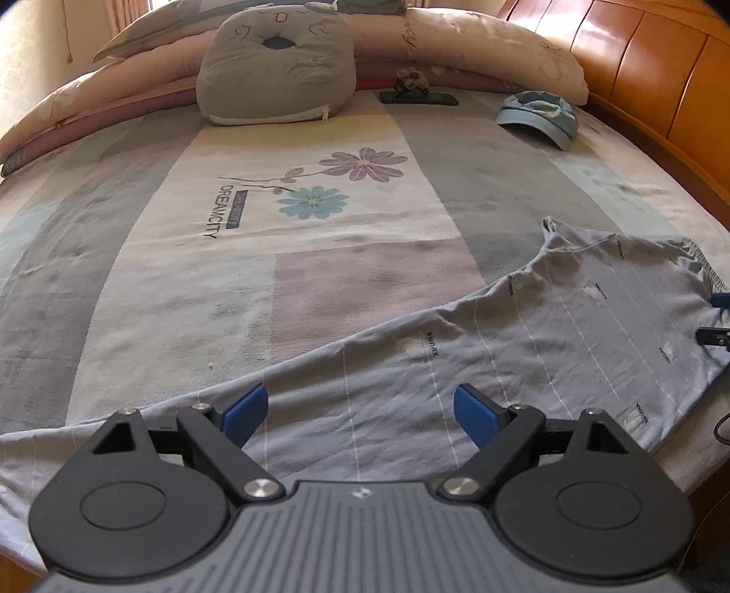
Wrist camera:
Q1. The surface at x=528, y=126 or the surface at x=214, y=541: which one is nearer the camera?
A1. surface at x=214, y=541

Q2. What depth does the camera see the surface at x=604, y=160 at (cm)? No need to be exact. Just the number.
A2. 50

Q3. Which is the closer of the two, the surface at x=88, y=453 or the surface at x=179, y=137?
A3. surface at x=88, y=453

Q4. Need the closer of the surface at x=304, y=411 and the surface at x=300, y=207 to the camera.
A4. surface at x=304, y=411

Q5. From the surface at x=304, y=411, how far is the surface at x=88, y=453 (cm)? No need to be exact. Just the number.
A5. 14

